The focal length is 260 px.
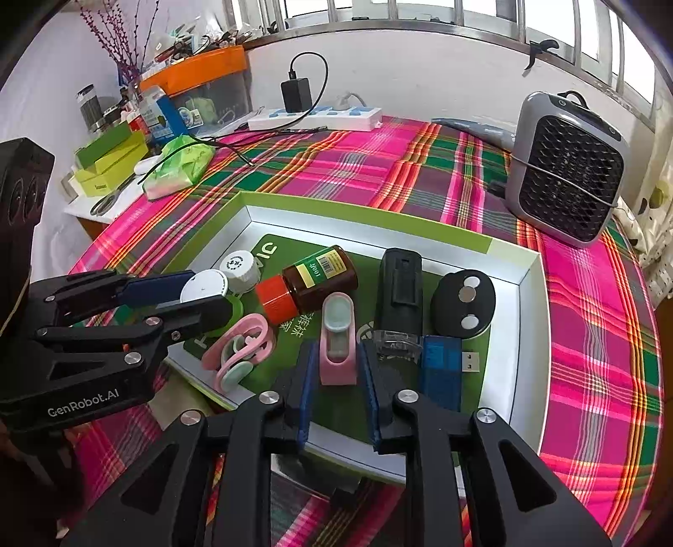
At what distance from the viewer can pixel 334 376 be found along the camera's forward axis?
0.12 metres

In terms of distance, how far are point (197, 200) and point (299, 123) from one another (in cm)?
23.5

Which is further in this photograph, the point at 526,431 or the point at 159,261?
the point at 159,261

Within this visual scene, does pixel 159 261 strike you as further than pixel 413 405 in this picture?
Yes

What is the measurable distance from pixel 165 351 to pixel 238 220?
0.15m

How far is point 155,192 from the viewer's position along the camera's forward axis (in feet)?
0.96

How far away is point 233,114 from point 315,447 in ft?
2.37

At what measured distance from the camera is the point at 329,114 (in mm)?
369

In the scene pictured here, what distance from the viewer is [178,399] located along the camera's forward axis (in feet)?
0.37

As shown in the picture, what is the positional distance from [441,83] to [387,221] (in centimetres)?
48.2

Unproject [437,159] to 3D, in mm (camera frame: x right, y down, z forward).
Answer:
(133, -160, 288)

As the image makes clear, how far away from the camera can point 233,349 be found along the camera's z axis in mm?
138

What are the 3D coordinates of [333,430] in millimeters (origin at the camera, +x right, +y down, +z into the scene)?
(0, 76, 118)

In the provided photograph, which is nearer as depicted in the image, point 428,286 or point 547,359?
point 547,359

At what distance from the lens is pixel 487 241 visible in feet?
0.48

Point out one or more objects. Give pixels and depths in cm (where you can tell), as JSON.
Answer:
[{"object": "black oval remote", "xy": [465, 303], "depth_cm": 13.2}, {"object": "grey fan heater", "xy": [564, 168]}, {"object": "red cap", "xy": [277, 300], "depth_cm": 14.0}, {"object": "pink clip", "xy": [240, 349], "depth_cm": 13.9}, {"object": "blue USB stick", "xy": [442, 366], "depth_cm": 11.7}, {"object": "white-capped bottle", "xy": [240, 269], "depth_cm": 16.8}]

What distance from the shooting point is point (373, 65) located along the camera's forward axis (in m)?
0.42

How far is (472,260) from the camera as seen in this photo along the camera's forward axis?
0.16m
